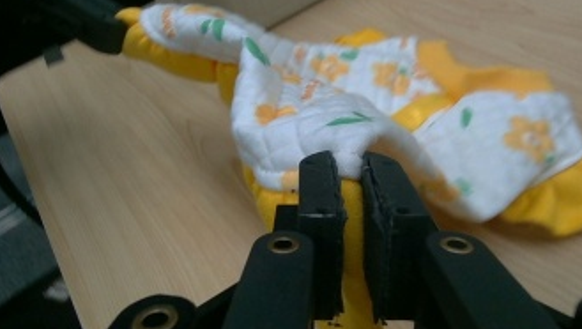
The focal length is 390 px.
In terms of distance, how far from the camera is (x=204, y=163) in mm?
284

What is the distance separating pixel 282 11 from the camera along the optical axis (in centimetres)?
39.7

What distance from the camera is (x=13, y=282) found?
104.2cm

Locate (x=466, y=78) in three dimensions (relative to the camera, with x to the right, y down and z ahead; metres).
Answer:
(0.114, -0.056, 0.243)

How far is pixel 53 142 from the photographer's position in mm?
348

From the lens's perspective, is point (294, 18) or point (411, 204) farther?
point (294, 18)

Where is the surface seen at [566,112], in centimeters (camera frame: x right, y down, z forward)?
(14.4, -2.7, 19.1)

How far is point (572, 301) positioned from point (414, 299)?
5.47 inches

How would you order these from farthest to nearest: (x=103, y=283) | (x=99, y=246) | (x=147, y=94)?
(x=147, y=94)
(x=99, y=246)
(x=103, y=283)

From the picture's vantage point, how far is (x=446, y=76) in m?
0.254

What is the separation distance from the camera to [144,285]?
225 mm

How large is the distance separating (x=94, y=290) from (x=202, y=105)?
0.546 ft

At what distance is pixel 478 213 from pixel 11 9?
25.3 cm

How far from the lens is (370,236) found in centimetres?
8.4

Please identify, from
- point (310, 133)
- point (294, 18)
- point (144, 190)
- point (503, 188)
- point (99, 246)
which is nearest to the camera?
point (310, 133)

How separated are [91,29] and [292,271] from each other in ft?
0.674

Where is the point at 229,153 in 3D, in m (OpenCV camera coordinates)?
(-0.045, -0.009, 0.285)

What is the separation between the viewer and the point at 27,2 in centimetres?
20.3

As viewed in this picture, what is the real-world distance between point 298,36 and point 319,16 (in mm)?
39

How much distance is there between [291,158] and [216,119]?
0.696 ft

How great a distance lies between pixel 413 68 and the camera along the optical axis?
26.2cm

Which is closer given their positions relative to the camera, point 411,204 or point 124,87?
point 411,204

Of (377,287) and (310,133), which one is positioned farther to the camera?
(310,133)
